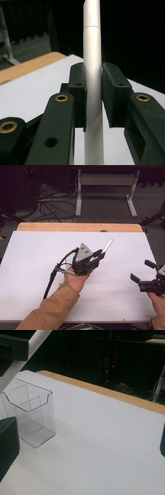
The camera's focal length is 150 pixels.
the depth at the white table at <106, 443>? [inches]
12.2 inches
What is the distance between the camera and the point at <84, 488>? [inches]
8.8 inches
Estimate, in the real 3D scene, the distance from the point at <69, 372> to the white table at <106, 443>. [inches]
59.3 inches
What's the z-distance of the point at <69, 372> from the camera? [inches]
67.3 inches
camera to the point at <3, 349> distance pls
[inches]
6.4 inches
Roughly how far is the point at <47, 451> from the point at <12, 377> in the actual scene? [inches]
6.2 inches
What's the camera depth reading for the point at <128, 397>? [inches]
21.4 inches
